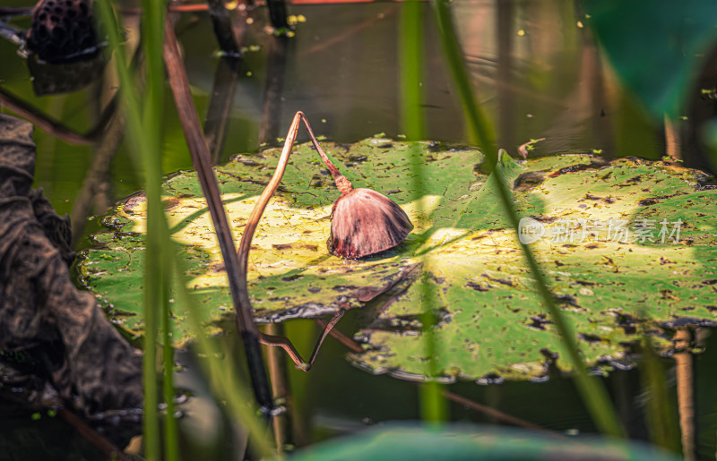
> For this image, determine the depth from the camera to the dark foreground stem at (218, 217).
84.9 centimetres
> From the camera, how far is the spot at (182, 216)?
123.0 centimetres
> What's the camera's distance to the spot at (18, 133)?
106.0 centimetres
